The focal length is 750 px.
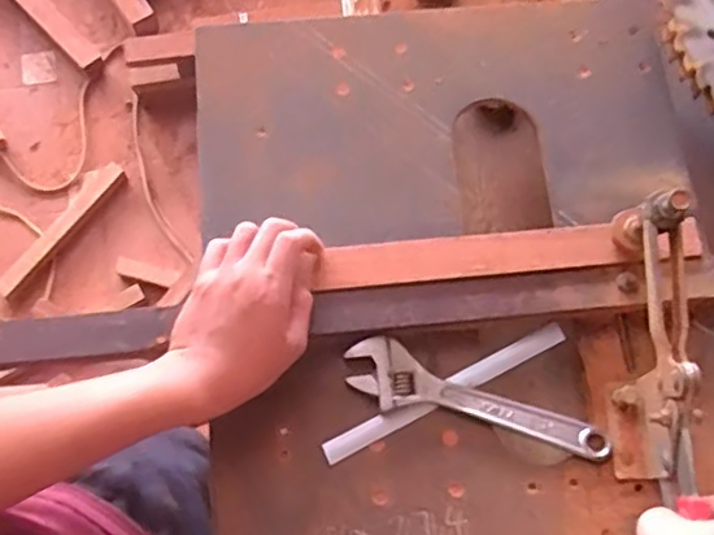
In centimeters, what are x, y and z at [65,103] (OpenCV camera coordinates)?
(-60.8, -34.3, 156.9)

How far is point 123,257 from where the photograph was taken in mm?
1469

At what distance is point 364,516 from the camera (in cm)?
52.8

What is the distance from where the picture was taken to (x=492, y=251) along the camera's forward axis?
0.565 m

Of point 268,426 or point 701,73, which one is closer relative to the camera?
point 268,426

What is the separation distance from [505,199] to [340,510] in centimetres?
30.7

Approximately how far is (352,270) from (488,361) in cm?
12.5

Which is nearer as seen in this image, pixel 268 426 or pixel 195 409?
pixel 195 409

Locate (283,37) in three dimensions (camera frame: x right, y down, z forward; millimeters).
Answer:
(-63, -196, 641)

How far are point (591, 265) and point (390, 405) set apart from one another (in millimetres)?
184

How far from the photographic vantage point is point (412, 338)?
1.827 ft

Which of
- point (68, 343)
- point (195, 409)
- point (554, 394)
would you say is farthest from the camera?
point (554, 394)

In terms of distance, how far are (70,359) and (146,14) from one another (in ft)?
4.168

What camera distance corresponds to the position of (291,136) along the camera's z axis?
0.626 metres

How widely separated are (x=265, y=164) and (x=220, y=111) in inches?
2.25

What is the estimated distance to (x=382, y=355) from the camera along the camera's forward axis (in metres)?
0.551

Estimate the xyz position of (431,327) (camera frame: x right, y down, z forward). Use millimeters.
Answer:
(55, 45, 556)

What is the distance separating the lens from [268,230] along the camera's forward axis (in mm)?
530

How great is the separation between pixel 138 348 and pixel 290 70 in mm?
262

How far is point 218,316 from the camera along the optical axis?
508mm

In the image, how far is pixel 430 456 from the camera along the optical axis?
21.46 inches

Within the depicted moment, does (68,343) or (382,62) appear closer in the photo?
(68,343)

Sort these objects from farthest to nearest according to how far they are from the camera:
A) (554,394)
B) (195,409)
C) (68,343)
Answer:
(554,394) → (68,343) → (195,409)
